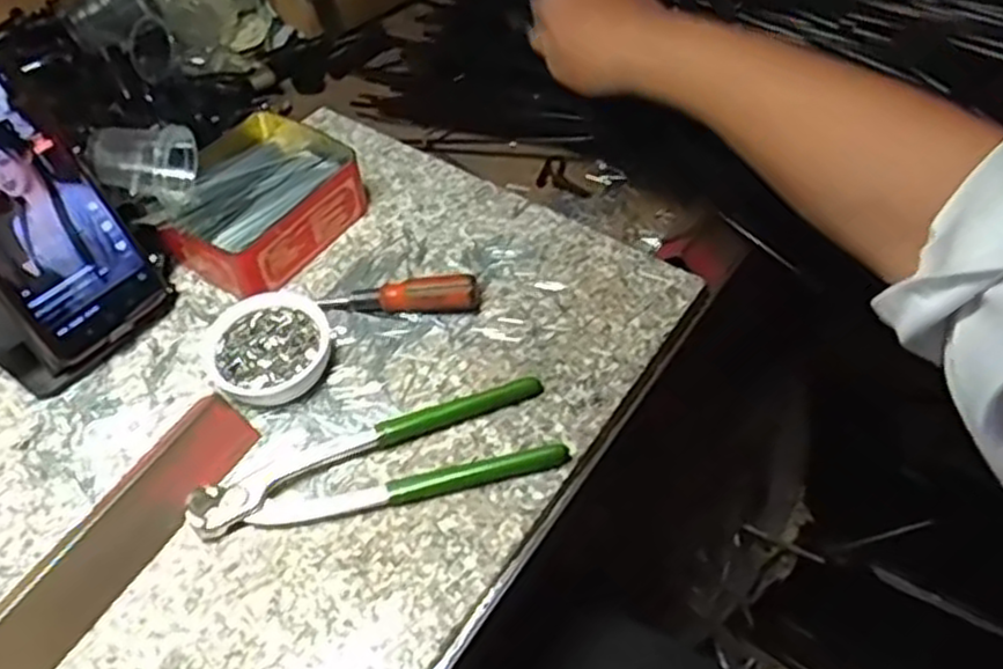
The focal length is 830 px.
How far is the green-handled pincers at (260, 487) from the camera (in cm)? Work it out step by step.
Opposite edges: (191, 529), (534, 378)
Real size ≈ 20.6 cm
Size in pixels = √((534 - 191)² + (529 - 378)²) = 375 px
Distance from the camera = focal length × real size / size in pixels = 830 × 20.6 / 375 = 45.6 cm
